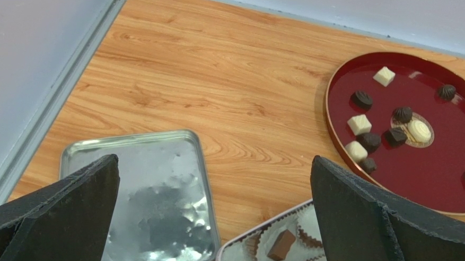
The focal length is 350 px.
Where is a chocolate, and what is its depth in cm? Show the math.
Location: (286, 239)
Edges: (274, 260), (290, 232)
Apparent span = sqrt((290 - 274)^2 + (260 - 232)^2) = 32 px
Physical span: about 3.8 cm
Distance = focal length * physical span / apparent span = 350 * 3.8 / 32 = 41.6 cm
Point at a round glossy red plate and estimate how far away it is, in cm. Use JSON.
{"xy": [420, 171], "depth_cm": 50.5}
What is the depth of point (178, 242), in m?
0.414
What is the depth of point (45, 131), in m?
0.494
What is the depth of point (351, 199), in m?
0.104
